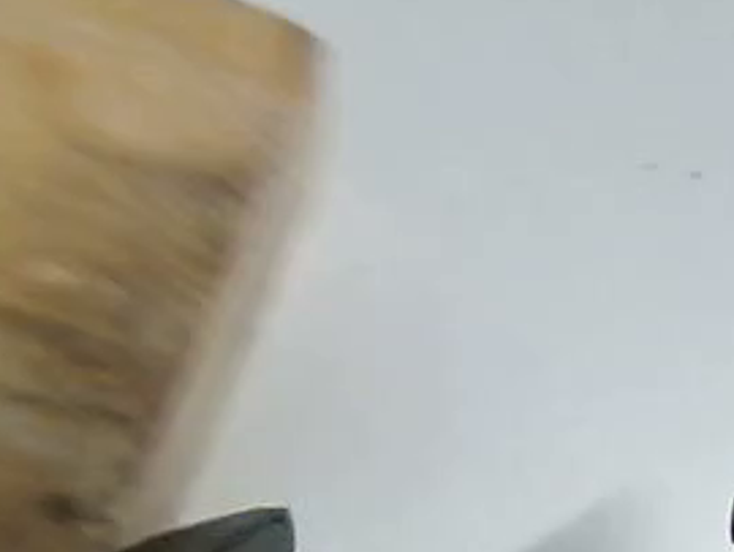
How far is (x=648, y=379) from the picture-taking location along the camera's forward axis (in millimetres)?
130

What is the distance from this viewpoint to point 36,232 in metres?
0.10

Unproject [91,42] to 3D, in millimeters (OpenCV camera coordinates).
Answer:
(-32, -27, 114)

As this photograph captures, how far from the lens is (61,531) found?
8.4cm

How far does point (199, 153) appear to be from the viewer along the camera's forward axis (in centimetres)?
10.8

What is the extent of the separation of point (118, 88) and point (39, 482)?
1.92 inches

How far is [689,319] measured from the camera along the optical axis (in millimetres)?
137

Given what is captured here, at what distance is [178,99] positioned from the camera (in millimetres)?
112

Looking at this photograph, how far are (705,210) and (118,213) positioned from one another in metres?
0.10

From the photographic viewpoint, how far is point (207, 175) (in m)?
0.11

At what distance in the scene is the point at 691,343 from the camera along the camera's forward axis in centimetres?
13.4

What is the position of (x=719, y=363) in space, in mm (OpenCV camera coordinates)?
(60, 14, 133)

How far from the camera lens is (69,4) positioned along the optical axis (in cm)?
11.7

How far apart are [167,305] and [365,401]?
3.6cm

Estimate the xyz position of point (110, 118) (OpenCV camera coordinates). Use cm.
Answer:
(-2.9, -1.7, 10.9)
